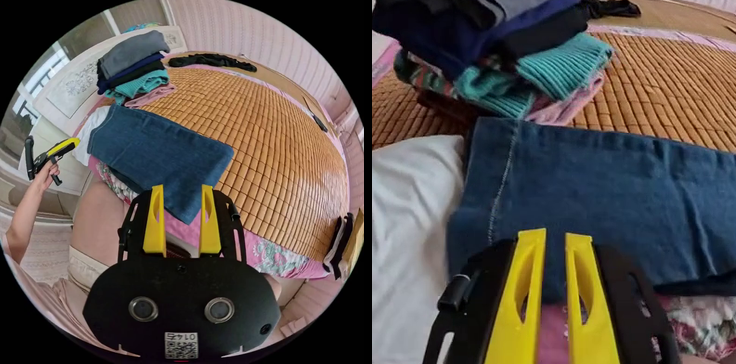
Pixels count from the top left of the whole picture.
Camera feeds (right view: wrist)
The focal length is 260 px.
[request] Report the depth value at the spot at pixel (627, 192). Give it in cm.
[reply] 34.7 centimeters.
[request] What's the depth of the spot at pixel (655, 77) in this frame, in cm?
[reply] 65.3 centimeters.
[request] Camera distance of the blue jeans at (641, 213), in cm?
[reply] 32.6 centimeters.
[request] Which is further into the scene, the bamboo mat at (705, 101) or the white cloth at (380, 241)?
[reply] The bamboo mat.
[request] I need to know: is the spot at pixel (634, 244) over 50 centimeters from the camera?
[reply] No.
